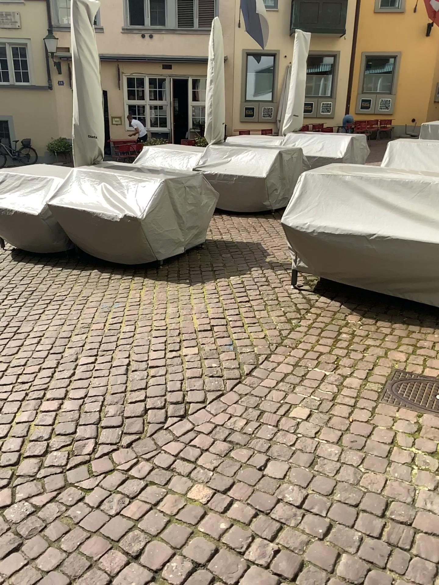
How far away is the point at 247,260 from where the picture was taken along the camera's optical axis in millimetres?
4852

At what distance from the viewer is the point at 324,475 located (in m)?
2.02

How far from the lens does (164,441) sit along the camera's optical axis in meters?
2.32

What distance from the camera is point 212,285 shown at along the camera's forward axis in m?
4.24

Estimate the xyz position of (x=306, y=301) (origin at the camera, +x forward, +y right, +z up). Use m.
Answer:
(3.78, 0.68, -0.12)

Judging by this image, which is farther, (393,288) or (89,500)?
(393,288)

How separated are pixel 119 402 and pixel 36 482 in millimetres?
623

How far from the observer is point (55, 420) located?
250 cm

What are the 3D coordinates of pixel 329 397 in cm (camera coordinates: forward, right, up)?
(255, 58, -58)

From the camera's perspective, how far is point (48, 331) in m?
3.57

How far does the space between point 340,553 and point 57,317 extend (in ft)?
9.18

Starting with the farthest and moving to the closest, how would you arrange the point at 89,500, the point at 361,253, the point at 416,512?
the point at 361,253
the point at 89,500
the point at 416,512

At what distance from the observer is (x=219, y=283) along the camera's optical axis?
4281mm

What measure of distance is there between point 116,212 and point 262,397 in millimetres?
2683

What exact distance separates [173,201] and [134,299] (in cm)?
126

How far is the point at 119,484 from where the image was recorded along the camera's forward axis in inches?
80.9

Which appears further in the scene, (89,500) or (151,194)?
(151,194)

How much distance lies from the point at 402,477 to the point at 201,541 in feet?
2.78

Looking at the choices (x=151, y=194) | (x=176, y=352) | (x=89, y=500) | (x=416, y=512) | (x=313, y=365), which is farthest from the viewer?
(x=151, y=194)

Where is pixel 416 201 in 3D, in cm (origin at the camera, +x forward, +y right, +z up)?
(337, 137, 59)

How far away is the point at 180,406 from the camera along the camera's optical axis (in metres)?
2.57

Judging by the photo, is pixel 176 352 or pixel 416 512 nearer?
pixel 416 512

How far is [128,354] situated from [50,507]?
1.26m
